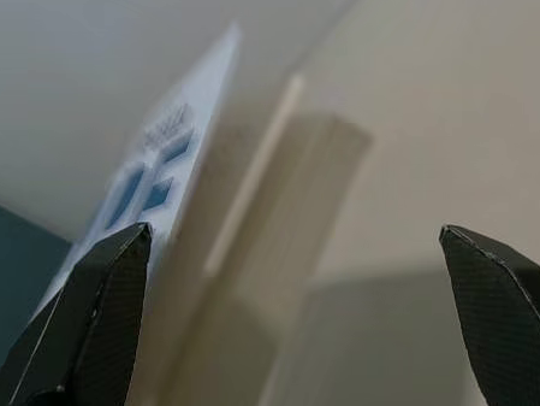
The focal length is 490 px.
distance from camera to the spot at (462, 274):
0.10m.
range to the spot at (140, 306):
0.10m.
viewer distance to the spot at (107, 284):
0.08m.
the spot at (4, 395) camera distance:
0.06m.
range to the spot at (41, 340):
0.07m.
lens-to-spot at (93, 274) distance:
0.08m.
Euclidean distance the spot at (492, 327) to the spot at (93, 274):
0.07m.
